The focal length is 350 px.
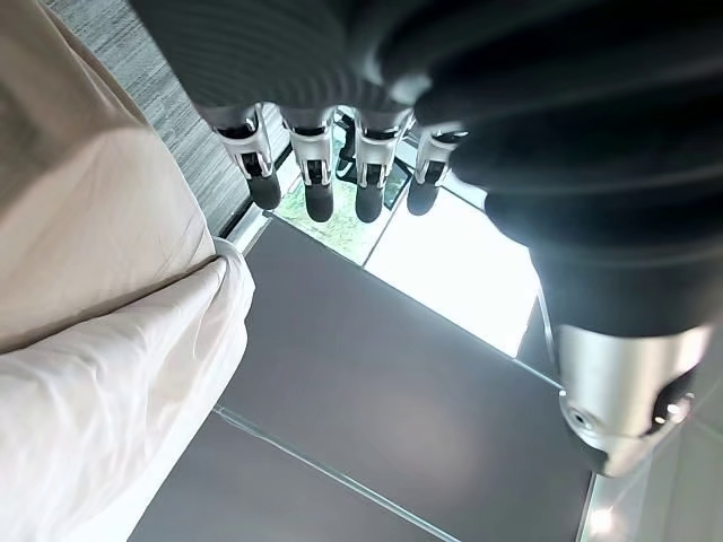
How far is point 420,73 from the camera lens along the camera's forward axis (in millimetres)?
64

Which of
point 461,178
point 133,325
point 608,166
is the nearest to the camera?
point 608,166

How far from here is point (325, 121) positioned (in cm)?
13.3

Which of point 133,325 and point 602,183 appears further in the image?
point 133,325

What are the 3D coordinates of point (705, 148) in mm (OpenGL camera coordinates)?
(53, 22, -54)

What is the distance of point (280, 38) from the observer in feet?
0.216

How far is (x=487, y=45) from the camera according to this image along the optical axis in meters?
0.055

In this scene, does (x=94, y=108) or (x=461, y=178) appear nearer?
(x=461, y=178)

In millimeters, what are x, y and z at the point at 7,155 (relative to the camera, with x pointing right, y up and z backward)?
(-249, 94, -241)

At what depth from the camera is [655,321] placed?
4.20 inches

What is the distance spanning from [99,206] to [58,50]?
0.113 m

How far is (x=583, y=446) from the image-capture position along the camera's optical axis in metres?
0.202

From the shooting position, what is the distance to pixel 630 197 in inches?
2.65

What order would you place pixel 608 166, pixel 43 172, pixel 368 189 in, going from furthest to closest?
pixel 43 172
pixel 368 189
pixel 608 166

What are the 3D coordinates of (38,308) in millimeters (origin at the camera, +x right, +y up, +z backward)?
(-251, -13, -269)

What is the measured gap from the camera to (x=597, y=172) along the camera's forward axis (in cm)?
6.1

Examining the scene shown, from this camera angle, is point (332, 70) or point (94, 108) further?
point (94, 108)

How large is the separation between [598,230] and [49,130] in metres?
0.353

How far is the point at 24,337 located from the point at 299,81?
1.041ft

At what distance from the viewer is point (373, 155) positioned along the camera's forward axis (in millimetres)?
147

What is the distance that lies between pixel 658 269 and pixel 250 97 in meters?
0.121

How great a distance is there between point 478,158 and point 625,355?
10.0 cm

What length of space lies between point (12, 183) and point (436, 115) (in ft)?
1.034
